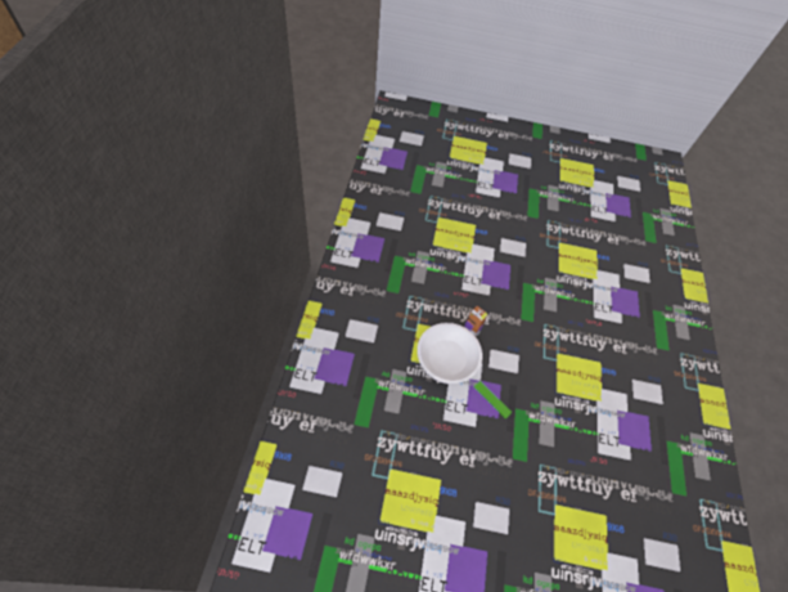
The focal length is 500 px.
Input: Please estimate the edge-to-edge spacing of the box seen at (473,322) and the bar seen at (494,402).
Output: 0.08 meters
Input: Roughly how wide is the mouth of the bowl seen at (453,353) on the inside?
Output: 0.10 meters
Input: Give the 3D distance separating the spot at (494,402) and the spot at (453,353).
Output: 0.11 meters
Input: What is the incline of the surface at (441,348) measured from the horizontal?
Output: 1 degree
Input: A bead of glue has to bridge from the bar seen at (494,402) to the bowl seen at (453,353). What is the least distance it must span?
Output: 0.02 meters
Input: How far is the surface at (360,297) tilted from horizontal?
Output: 0 degrees
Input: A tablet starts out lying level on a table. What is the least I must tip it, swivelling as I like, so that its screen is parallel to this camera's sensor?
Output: 31 degrees
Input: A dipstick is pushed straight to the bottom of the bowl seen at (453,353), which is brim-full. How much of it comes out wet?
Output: 0.02 meters
